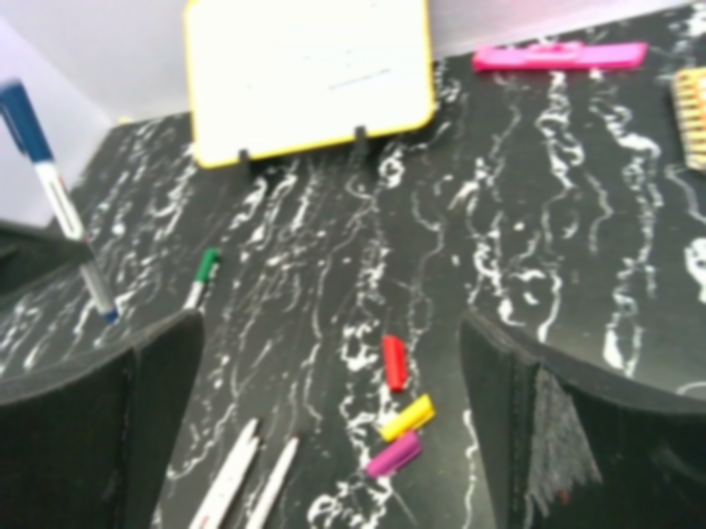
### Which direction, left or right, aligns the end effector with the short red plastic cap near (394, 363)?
right

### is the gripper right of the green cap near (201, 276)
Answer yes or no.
Yes

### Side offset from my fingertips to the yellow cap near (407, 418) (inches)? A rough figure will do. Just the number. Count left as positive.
-2

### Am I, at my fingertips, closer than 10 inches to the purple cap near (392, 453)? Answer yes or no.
Yes

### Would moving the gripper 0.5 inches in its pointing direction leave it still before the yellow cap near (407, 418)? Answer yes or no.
Yes

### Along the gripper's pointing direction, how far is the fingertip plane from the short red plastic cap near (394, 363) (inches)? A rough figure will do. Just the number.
3

